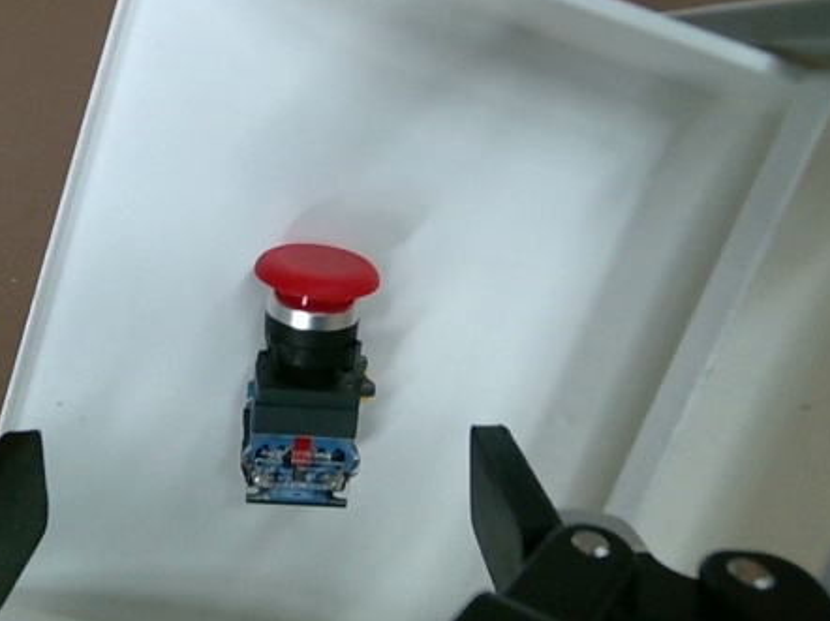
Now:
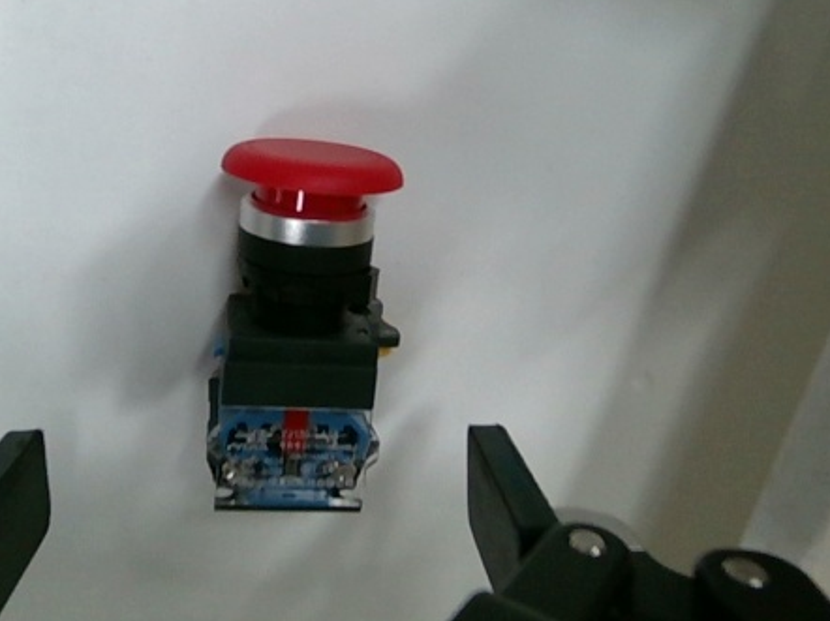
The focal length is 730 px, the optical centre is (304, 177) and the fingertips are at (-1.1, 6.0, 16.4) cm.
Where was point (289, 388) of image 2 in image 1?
[297, 423]
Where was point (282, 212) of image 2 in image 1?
[294, 306]
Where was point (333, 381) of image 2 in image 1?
[327, 420]
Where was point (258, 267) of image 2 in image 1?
[277, 340]
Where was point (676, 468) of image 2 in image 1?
[590, 483]
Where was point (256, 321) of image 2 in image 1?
[276, 376]
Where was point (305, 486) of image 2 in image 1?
[308, 489]
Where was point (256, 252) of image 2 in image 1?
[276, 330]
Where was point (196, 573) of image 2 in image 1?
[231, 545]
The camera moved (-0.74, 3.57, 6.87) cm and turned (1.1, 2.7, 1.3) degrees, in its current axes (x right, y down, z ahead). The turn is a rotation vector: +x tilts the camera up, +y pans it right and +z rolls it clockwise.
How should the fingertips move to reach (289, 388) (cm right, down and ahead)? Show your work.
In image 1: (297, 423)
Lens distortion: small
Corrected for the turn = (297, 423) rotated by (-1.1, -2.7, -1.3) degrees = (268, 440)
Shift in y = 440 − 388 = 52 px
Pixels from centre = 440 − 177 = 263 px
Depth = (focal length × move down − pixels from centre × move ahead) / shift = (730 × 3.57 − 263 × 6.87) / 52 = (2606.1 − 1806.81) / 52 = 799.29 / 52 = 15.4 cm
Right of the camera = (x − centre x) × depth / focal length = (289 − 304) × 15.4 / 730 = -0.3 cm
Down from the camera = (y − centre y) × depth / focal length = (388 − 177) × 15.4 / 730 = 4.5 cm
Offset = (right, down, depth) − fingertips = (-0.3, 4.5, 15.4) − (-1.1, 6.0, 16.4) = (0.8, -1.5, -1.0) cm
Is that point where the fingertips would close? maybe
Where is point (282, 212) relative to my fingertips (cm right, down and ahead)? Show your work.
In image 1: (294, 306)
Lens distortion: small
Corrected for the turn = (294, 306) rotated by (-1.1, -2.7, -1.3) degrees = (263, 321)
Shift in y = 321 − 212 = 109 px
Pixels from centre = 321 − 177 = 144 px
Depth = (focal length × move down − pixels from centre × move ahead) / shift = (730 × 3.57 − 144 × 6.87) / 109 = (2606.1 − 989.28) / 109 = 1616.82 / 109 = 14.8 cm
Right of the camera = (x − centre x) × depth / focal length = (282 − 304) × 14.8 / 730 = -0.4 cm
Down from the camera = (y − centre y) × depth / focal length = (212 − 177) × 14.8 / 730 = 0.7 cm
Offset = (right, down, depth) − fingertips = (-0.4, 0.7, 14.8) − (-1.1, 6.0, 16.4) = (0.7, -5.3, -1.6) cm
Is that point where the fingertips would close? no
